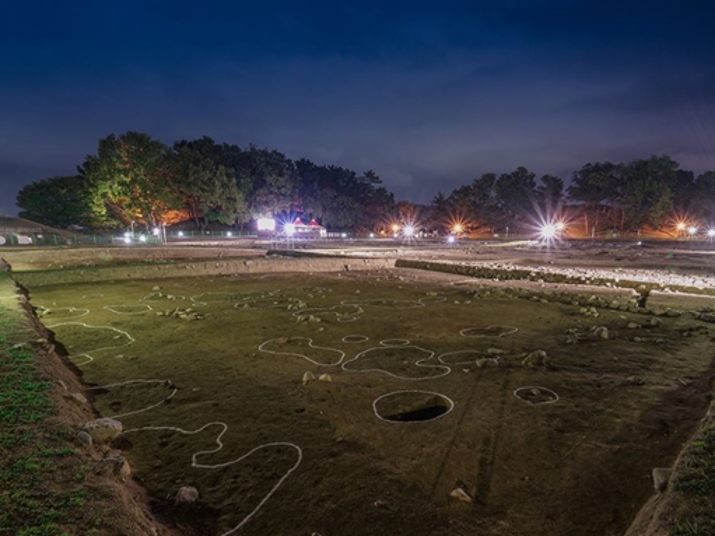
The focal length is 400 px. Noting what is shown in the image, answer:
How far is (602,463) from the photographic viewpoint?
151 inches

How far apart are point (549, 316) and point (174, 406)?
8953mm

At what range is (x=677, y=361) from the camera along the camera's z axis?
6.60m

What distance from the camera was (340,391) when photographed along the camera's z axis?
589cm

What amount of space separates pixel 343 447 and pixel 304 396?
1495mm

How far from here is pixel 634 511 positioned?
3.17 meters

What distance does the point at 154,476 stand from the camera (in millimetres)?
4014

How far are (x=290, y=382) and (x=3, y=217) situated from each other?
53865 mm

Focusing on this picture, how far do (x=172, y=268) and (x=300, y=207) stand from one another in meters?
50.6

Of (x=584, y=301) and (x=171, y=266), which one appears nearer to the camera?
(x=584, y=301)

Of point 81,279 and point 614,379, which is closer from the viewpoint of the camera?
point 614,379

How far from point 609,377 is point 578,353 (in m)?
1.22

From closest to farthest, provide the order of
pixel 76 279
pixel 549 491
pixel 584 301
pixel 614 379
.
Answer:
1. pixel 549 491
2. pixel 614 379
3. pixel 584 301
4. pixel 76 279

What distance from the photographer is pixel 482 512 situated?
329cm

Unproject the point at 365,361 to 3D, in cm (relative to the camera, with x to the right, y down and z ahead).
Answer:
(18, 169, 715)

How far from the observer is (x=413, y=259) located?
2537 centimetres

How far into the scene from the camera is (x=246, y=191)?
56904 millimetres

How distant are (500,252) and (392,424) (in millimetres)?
33394

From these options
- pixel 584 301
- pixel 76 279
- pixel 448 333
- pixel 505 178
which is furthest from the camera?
pixel 505 178

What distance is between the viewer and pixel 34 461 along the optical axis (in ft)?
11.1

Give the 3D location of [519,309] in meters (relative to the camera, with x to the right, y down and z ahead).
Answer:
(4.75, 1.22, 11.15)

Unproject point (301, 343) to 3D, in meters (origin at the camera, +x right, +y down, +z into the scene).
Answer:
(-1.12, 1.56, 8.29)

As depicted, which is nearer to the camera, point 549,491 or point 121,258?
point 549,491
